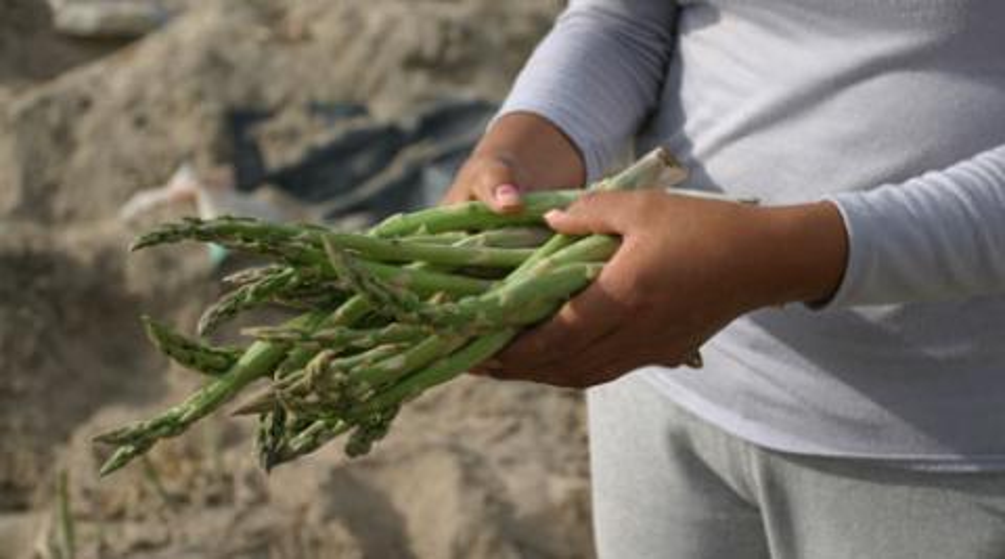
In the real world, the longest dimension of the asparagus bundle held in arms at <373, 312> is about 28 cm.
The estimated depth of the asparagus bundle held in arms at <373, 312> from the camera is 111 cm.
